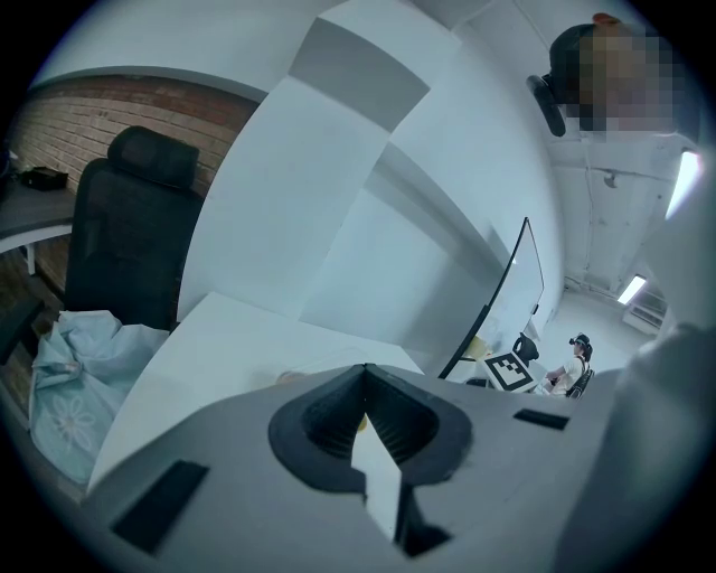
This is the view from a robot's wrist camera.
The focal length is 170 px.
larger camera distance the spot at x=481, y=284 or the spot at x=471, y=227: the spot at x=481, y=284
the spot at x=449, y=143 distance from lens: 57 cm
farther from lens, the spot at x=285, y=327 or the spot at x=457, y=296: the spot at x=457, y=296
